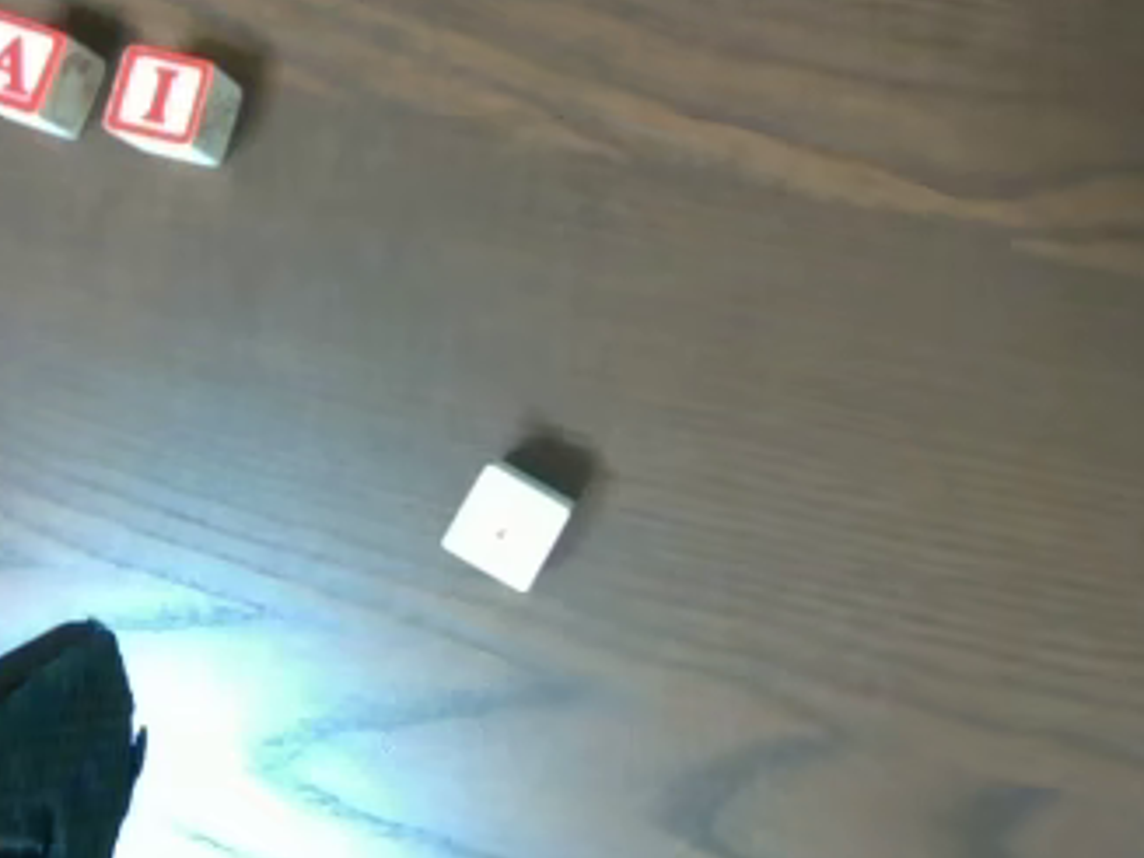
Q1. How far does the white block seen at (516, 513) lie from the point of view of this shot?
A1. roughly 360 millimeters

Q2. gripper aperture needed for the white block seen at (516, 513)?
A2. roughly 32 millimeters

